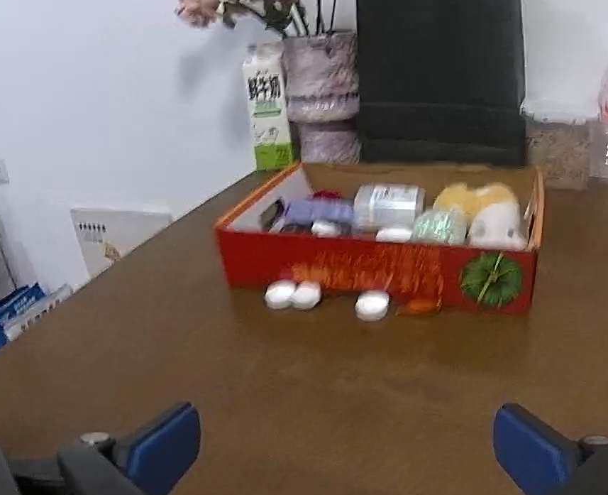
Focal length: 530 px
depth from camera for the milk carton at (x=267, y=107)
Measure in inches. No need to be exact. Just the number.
36

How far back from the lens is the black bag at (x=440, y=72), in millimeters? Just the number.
741

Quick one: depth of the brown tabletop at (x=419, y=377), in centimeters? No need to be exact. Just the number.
41

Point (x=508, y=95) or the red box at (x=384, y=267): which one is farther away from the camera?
point (x=508, y=95)

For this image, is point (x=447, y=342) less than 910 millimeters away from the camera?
Yes

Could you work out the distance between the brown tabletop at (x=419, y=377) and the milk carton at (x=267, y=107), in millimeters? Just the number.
647

